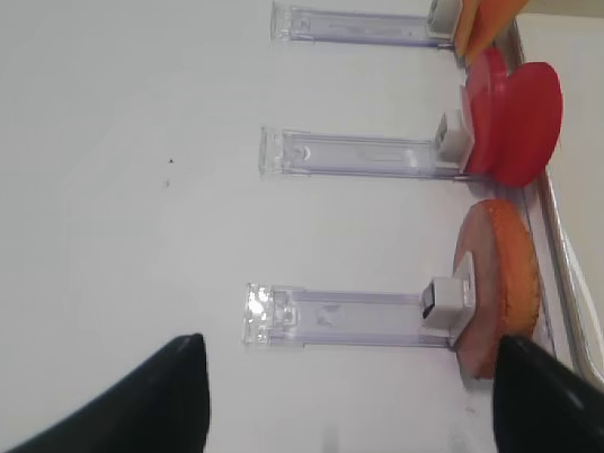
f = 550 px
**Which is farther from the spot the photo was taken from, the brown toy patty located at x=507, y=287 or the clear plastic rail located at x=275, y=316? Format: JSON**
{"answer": "clear plastic rail"}

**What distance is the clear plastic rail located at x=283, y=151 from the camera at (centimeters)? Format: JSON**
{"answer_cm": 40.1}

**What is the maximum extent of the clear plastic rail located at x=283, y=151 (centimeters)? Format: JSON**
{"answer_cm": 12.9}

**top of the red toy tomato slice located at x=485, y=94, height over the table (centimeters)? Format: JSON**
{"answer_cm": 8.3}

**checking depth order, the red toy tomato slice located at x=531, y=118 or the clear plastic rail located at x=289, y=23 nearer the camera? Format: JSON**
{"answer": "red toy tomato slice"}

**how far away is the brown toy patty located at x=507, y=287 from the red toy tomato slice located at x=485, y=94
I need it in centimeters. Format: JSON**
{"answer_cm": 14.3}

